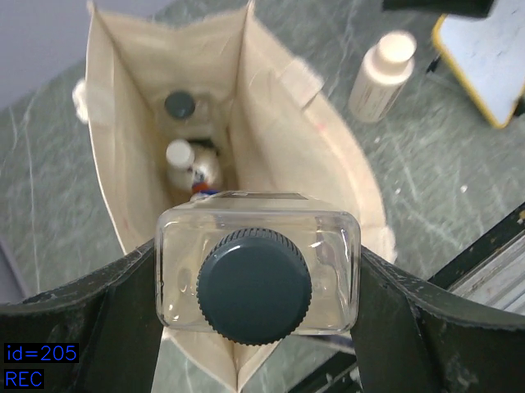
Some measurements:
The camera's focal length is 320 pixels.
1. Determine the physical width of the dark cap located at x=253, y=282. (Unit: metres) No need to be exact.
The breadth of the dark cap located at x=253, y=282 is about 0.03m.
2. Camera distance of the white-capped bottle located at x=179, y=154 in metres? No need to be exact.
The range from the camera to the white-capped bottle located at x=179, y=154 is 0.39m.
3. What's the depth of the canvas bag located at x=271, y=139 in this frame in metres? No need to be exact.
From where the picture was taken, the canvas bag located at x=271, y=139 is about 0.39m away.
